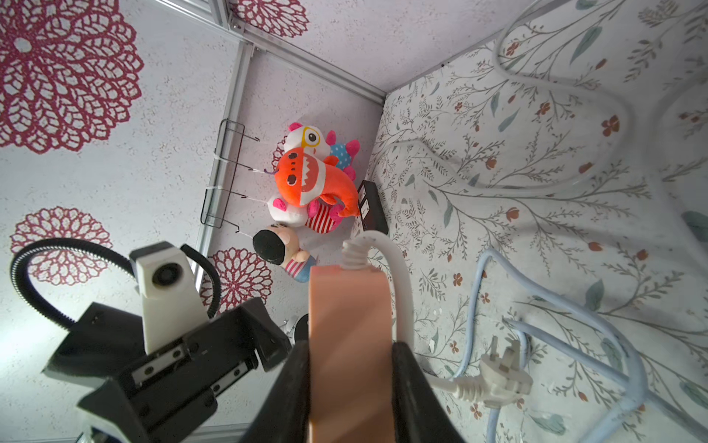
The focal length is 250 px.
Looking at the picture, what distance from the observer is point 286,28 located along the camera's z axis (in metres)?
0.556

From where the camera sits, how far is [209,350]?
0.229m

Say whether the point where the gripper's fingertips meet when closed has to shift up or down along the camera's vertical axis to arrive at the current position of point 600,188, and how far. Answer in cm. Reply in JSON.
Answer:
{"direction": "up", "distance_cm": 7.4}

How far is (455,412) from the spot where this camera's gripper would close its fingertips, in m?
0.295

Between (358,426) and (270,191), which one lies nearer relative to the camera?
(358,426)

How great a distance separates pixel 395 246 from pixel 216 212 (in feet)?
2.064

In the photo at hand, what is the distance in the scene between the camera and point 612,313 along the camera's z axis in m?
0.195

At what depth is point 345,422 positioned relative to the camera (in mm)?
83

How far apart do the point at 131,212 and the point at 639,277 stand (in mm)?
850

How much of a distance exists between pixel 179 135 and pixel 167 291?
52.7cm

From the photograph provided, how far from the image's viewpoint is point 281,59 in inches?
25.09

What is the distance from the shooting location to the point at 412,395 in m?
0.068

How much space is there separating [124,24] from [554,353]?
2.905 feet

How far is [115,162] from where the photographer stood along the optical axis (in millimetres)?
564

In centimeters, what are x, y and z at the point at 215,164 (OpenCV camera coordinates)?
(-33.2, -12.0, 60.8)

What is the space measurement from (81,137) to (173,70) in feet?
0.779

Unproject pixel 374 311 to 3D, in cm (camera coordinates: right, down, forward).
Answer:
(0.9, 3.2, 8.9)

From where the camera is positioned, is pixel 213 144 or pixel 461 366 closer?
pixel 461 366

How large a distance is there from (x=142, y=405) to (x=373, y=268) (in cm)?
21.4

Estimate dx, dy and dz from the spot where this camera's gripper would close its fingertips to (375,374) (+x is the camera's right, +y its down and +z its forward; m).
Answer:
(0.008, 0.000, -0.009)

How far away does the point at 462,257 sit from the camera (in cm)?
33.7

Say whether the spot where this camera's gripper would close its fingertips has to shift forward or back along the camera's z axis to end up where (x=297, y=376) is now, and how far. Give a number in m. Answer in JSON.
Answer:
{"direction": "back", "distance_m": 0.021}

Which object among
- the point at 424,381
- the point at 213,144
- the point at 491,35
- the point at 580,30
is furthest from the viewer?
the point at 213,144

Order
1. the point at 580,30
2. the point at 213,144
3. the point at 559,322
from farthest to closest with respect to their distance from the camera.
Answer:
the point at 213,144 → the point at 580,30 → the point at 559,322

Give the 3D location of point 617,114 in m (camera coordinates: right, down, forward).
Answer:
(0.235, -0.084, 0.217)

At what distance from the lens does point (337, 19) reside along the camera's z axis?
1.557ft

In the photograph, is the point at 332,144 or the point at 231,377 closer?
the point at 231,377
